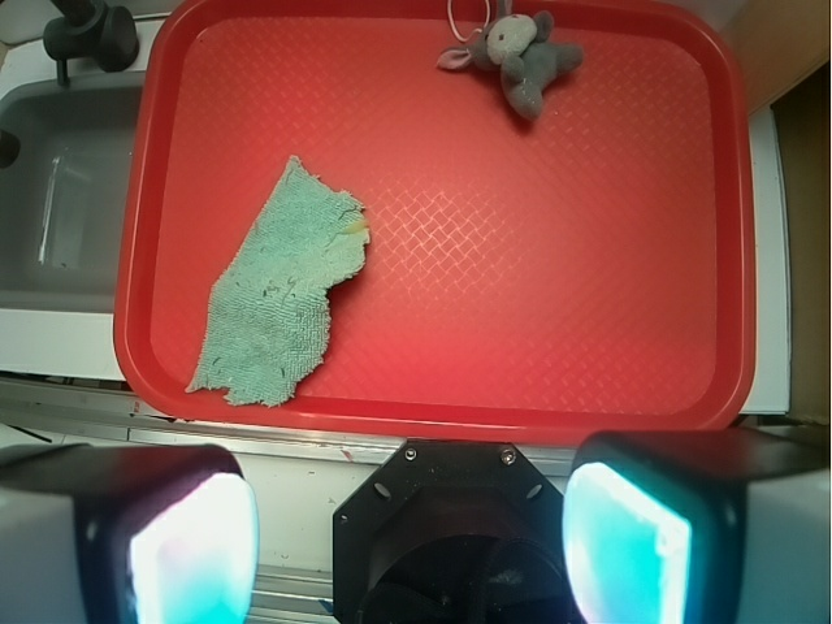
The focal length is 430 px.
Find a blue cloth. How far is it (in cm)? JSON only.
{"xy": [280, 294], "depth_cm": 24.1}
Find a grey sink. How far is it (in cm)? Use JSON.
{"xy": [59, 208], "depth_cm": 29.6}
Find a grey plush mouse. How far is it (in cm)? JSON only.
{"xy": [520, 56], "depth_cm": 26.3}
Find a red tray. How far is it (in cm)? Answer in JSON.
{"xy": [545, 324], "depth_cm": 27.3}
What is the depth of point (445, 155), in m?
0.28
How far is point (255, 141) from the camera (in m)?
0.28
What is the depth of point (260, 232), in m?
0.28
